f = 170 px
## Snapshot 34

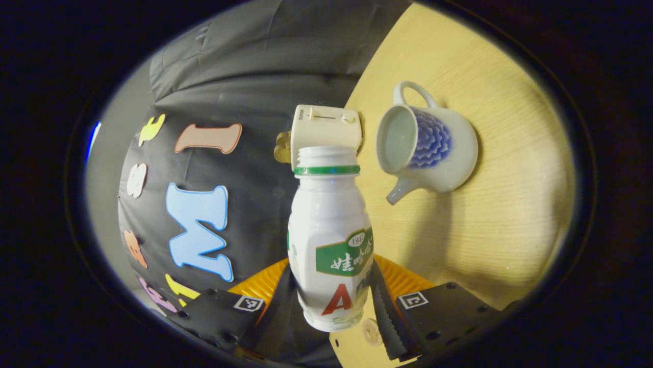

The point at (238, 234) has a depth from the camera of 44.4 centimeters.
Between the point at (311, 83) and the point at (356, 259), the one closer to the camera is the point at (356, 259).
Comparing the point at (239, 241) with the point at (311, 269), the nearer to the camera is the point at (311, 269).
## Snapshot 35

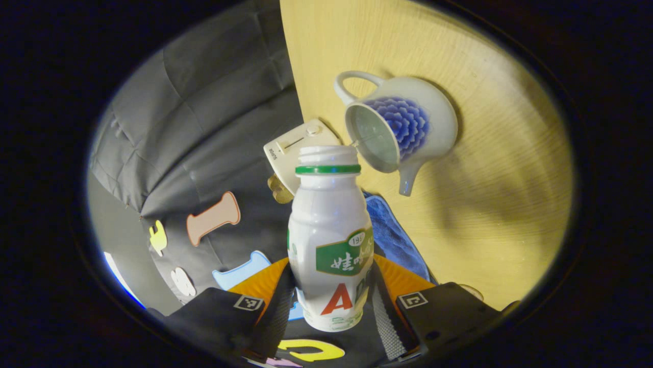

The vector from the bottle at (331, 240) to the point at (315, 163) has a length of 4.8 centimeters.
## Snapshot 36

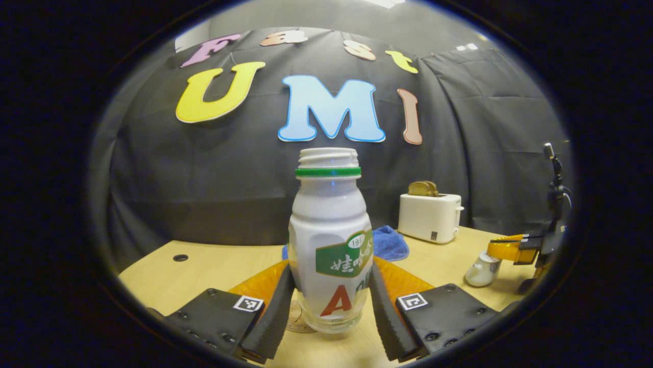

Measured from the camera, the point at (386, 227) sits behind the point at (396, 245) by 8.6 centimeters.
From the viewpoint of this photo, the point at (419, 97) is 62.8 centimeters away.
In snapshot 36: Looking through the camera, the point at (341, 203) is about 8.7 centimeters away.
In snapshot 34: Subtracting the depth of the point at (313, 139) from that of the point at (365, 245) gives -24.8 centimeters.
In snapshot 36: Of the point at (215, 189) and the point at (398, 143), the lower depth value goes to the point at (215, 189).
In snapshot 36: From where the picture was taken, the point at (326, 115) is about 48.1 centimeters away.
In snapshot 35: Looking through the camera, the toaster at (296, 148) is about 34.5 centimeters away.
